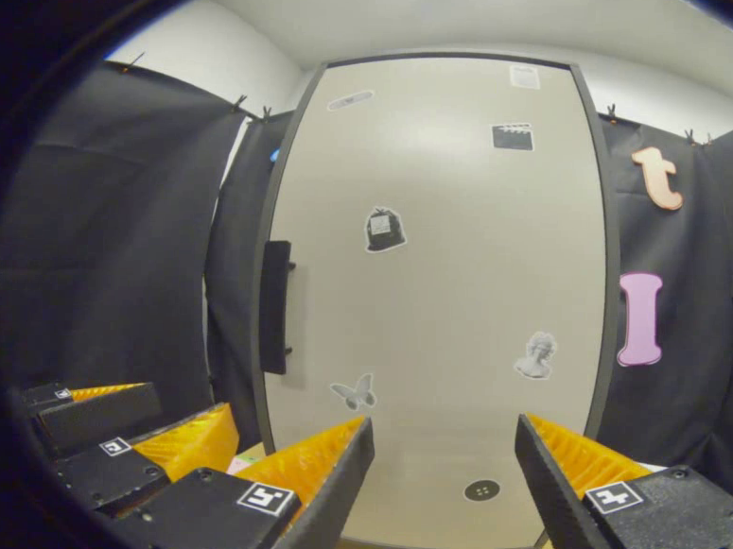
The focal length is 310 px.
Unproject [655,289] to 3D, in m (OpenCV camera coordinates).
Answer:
(0.805, 0.023, 0.572)

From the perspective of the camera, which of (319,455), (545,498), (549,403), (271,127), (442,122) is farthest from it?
(271,127)

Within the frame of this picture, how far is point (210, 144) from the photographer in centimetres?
107.9

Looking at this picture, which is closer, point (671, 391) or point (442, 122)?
point (442, 122)

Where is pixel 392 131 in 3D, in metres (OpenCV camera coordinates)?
(0.020, -0.196, 0.332)

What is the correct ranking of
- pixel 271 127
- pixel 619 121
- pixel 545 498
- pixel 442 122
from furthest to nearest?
1. pixel 271 127
2. pixel 619 121
3. pixel 442 122
4. pixel 545 498

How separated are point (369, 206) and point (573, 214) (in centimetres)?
21.5

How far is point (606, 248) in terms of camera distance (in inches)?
9.27

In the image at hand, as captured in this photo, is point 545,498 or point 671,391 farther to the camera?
point 671,391

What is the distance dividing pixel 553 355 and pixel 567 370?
25mm

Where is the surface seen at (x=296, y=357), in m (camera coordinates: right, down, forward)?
(-0.083, 0.103, 0.328)

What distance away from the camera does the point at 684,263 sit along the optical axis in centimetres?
52.6

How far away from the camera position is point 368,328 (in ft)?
1.005

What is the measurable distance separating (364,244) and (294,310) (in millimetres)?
113

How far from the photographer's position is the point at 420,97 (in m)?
0.330

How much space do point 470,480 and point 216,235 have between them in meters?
1.267

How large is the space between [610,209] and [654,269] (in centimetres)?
66.8

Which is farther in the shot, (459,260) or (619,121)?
(619,121)

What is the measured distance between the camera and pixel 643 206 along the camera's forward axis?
62.3cm

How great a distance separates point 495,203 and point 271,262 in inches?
9.49

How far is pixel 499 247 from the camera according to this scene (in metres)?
0.274

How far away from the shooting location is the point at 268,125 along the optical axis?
1216 millimetres

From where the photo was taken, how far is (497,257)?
10.77 inches
